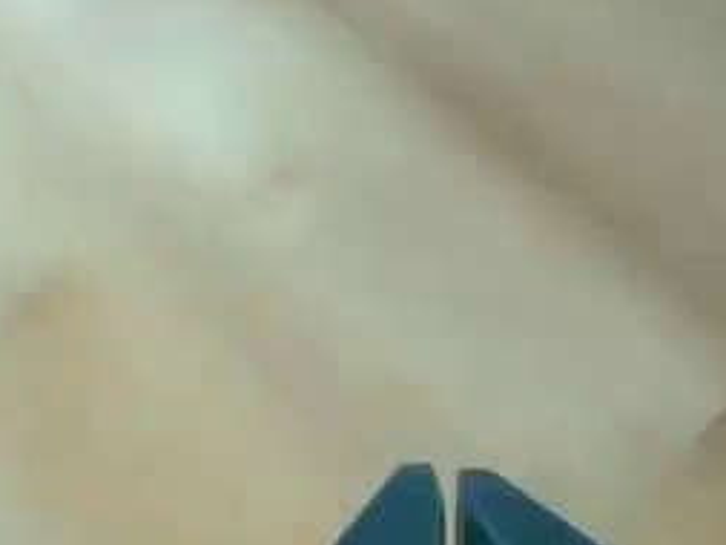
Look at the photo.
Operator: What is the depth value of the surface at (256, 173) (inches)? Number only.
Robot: 8.0
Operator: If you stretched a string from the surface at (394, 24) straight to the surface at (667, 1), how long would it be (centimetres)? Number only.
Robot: 5.4
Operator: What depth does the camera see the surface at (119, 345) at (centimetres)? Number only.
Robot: 20.8
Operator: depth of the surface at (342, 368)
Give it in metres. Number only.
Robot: 0.189
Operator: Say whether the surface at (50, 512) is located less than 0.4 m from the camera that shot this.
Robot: Yes.
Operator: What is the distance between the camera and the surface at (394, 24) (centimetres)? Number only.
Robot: 19.8
